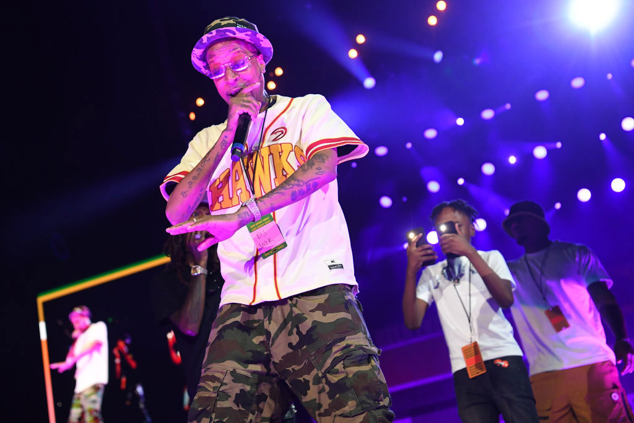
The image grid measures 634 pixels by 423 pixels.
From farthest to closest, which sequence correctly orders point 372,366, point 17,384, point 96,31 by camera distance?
point 17,384 > point 96,31 > point 372,366

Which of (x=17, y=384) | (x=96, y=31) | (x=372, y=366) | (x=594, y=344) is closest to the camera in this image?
(x=372, y=366)

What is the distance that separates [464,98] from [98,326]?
486 centimetres

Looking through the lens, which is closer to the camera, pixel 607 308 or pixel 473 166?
pixel 607 308

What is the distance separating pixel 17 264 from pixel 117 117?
227cm

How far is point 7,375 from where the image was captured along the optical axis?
5.56m

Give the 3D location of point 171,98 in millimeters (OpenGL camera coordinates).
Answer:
(-1457, 1131, -5211)

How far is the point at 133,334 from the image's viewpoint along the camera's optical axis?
6.03 meters

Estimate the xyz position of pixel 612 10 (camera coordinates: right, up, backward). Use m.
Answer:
(2.61, 1.78, -4.59)

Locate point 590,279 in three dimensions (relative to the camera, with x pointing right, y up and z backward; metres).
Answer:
(1.94, -0.48, -3.69)

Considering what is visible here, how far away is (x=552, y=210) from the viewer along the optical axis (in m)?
4.93

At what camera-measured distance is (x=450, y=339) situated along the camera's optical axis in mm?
3396

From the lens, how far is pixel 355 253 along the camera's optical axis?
5.16m

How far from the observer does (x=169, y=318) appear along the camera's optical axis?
2.70 metres

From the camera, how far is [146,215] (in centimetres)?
584

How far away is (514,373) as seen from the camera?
10.2ft

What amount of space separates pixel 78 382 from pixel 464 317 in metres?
4.75

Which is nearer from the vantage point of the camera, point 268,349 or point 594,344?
point 268,349

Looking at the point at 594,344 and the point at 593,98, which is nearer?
the point at 594,344

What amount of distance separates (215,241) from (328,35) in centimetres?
380

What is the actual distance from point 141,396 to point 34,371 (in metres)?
1.24

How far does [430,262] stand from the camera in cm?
366

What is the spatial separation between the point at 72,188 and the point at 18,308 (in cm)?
150
